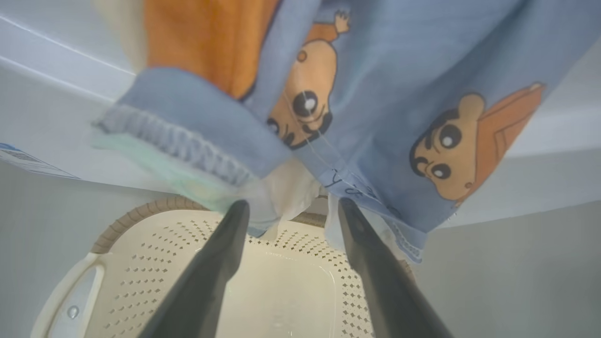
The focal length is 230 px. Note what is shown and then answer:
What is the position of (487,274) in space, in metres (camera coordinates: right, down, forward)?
(0.349, 0.172, 0.419)

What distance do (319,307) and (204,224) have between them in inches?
7.51

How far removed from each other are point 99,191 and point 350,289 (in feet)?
1.196

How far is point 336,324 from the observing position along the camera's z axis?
0.982 ft

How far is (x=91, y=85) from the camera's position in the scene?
0.116m

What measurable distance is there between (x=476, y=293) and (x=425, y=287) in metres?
0.109

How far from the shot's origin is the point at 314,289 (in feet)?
1.046

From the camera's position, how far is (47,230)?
0.282m

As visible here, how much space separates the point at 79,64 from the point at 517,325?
0.669 m

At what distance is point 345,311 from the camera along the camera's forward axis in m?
0.289

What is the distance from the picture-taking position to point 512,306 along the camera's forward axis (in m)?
0.410

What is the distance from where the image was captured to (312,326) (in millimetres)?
302

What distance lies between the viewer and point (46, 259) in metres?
0.273

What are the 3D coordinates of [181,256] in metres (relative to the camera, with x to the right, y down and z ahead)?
(-0.152, 0.094, 0.289)
